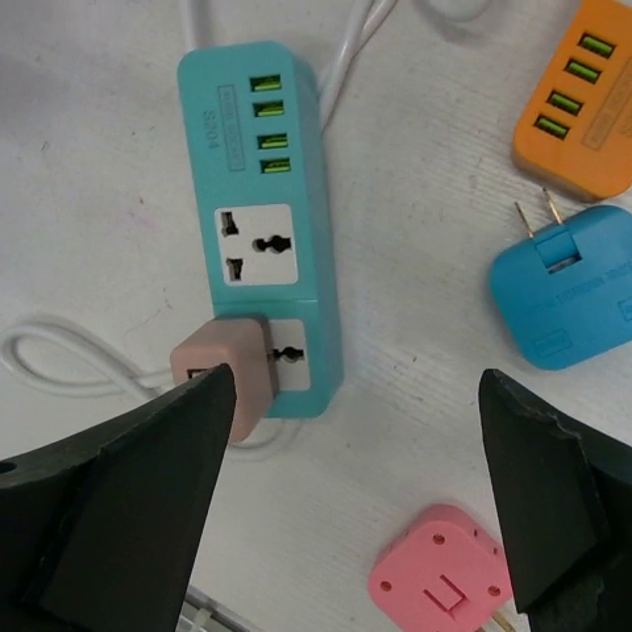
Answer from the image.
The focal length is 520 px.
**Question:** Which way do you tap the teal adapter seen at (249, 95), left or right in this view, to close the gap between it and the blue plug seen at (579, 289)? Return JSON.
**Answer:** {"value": "right"}

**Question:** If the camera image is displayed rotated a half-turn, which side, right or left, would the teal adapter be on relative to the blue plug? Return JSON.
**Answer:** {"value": "right"}

